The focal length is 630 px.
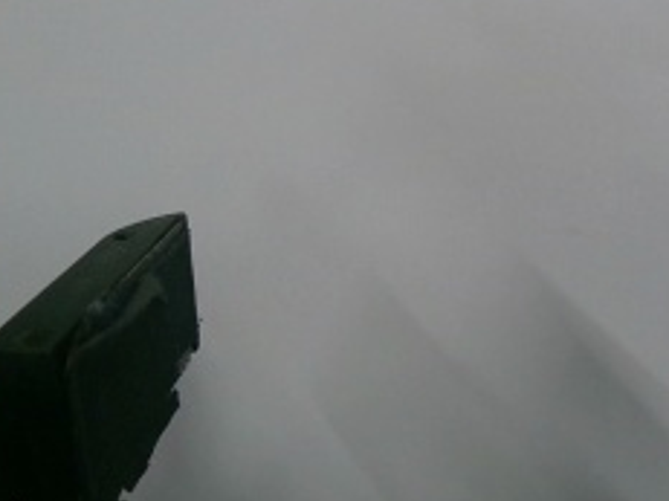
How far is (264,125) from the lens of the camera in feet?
0.516

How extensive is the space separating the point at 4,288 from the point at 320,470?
8.2 centimetres

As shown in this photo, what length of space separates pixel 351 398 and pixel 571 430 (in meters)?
0.044

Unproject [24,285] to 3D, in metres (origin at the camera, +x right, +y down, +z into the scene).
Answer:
(-0.069, 0.007, 0.148)

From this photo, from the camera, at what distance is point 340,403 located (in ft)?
0.426

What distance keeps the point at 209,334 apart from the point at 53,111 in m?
0.076

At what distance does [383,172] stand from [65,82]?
0.089m

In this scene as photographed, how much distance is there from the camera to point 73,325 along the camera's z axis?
0.227 ft

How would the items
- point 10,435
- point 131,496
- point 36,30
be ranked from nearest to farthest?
1. point 10,435
2. point 131,496
3. point 36,30

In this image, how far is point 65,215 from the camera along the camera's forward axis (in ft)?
0.507

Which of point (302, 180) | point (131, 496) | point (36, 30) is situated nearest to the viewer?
point (131, 496)

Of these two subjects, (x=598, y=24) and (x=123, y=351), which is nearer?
(x=123, y=351)

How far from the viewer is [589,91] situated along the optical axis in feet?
0.491

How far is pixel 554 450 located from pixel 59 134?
13.8 cm

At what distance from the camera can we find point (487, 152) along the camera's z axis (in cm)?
14.7

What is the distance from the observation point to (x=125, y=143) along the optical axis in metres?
0.161

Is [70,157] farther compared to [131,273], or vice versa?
[70,157]

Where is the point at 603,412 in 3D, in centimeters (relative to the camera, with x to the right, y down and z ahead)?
(5.3, 3.2, 12.2)

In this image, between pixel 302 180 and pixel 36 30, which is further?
pixel 36 30

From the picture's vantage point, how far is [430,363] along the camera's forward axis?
0.130 meters

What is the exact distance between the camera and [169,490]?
0.128 meters

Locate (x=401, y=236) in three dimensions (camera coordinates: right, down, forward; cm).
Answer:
(1.5, -0.3, 14.2)
